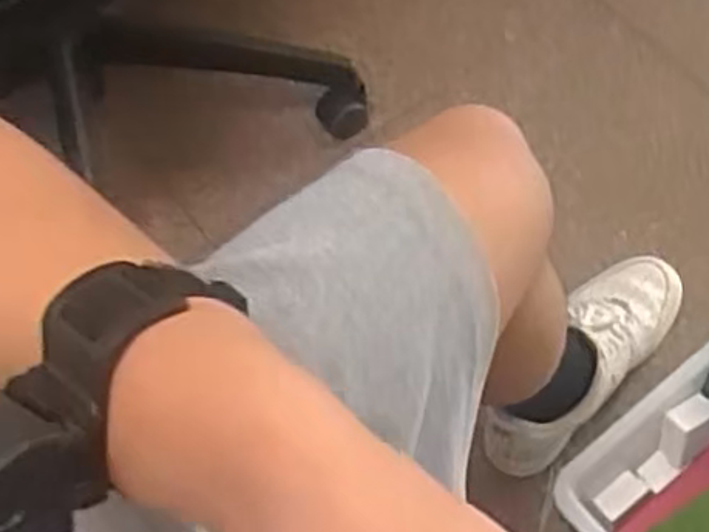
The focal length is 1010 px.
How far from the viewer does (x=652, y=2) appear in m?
1.36

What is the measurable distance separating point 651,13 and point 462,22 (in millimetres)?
273

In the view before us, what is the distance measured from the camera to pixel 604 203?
1.24 meters

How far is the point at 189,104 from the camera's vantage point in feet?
4.29

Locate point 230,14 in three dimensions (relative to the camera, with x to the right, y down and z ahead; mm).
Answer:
(-170, -360, 1509)

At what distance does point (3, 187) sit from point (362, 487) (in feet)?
0.62

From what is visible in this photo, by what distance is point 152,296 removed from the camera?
0.32m

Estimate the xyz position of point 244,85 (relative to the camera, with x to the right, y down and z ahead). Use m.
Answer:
(-0.129, -0.221, 1.287)

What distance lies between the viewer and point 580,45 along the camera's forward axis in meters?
1.30

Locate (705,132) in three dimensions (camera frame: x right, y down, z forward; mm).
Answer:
(454, -174, 1264)

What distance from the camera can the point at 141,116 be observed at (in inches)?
51.95

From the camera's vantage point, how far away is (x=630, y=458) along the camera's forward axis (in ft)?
3.27

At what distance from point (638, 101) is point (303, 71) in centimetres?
43.1

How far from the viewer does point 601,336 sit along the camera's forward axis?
3.284ft

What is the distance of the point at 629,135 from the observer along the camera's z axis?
4.163 feet

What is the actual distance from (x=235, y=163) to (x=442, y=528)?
3.723 ft

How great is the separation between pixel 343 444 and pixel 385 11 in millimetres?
1316
